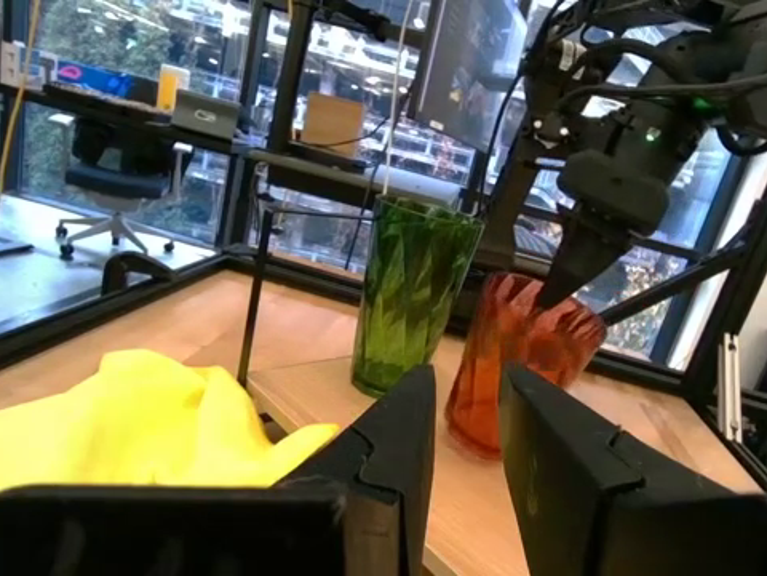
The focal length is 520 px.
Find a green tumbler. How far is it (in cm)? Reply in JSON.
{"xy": [424, 234], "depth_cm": 39.6}
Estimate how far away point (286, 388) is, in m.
0.40
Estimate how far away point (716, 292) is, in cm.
66.9
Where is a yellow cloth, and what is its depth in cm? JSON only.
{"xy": [154, 424], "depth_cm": 33.0}
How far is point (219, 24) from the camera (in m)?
2.49
